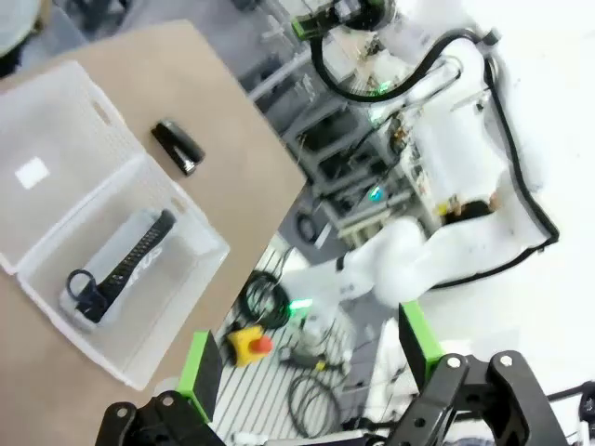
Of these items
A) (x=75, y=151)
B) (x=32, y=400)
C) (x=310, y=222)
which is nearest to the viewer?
(x=32, y=400)

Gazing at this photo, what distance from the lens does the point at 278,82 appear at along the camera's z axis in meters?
2.288

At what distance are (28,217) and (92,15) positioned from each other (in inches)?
66.46

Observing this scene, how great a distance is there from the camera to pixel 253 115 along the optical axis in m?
0.889

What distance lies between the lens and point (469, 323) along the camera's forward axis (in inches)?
104.82

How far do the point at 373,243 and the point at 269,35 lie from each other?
3.046 meters

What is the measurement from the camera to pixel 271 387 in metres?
0.787

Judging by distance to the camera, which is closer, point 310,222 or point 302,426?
point 302,426

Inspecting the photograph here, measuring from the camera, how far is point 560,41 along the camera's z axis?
2514 mm

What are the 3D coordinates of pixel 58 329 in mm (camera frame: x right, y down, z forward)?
(-325, 136, 359)

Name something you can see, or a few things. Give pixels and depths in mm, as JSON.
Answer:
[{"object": "pouch", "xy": [115, 269], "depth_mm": 374}, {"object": "stapler", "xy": [176, 147], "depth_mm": 612}]

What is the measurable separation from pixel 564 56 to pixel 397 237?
12.765 feet

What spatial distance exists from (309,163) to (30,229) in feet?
7.807

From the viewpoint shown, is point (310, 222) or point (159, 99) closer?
point (159, 99)

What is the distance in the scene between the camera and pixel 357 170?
2.611 m

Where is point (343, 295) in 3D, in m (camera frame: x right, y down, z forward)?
(0.113, 0.170, 0.843)

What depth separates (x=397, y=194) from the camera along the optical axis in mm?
2689

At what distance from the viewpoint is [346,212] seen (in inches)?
116.60
